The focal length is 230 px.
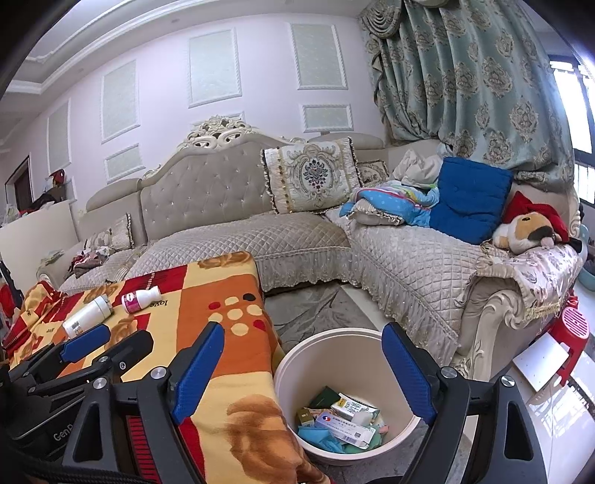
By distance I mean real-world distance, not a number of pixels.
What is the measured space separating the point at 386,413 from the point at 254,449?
0.404m

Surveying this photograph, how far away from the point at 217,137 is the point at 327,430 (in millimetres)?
2022

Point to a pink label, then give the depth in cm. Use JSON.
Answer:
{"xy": [140, 297], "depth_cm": 47.1}

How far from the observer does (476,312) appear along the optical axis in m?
0.498

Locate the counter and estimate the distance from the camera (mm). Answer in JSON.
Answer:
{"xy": [223, 298], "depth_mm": 494}

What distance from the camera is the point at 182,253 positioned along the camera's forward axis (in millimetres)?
1211

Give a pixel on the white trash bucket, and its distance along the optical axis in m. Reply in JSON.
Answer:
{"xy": [298, 357], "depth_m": 0.421}

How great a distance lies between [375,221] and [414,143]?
1057mm

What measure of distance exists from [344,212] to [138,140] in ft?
6.398

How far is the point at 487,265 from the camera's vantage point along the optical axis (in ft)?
2.041

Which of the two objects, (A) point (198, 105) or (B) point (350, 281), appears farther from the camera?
(A) point (198, 105)

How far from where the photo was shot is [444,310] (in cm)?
58.6

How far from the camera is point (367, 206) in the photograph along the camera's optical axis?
111.9 centimetres

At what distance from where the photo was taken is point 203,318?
434 millimetres

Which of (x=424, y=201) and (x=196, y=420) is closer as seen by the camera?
(x=196, y=420)

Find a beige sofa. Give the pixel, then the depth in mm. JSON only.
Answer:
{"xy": [298, 231], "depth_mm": 1284}

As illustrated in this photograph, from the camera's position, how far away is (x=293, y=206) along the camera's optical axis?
1600 millimetres

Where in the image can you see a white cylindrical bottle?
[87, 317]

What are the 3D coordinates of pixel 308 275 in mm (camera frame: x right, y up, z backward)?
(49, -65, -1339)

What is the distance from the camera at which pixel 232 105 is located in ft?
5.220

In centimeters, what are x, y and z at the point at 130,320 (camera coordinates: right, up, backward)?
(-42.0, -13.9, -44.3)

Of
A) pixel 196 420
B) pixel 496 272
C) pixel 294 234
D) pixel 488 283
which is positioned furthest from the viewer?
pixel 294 234
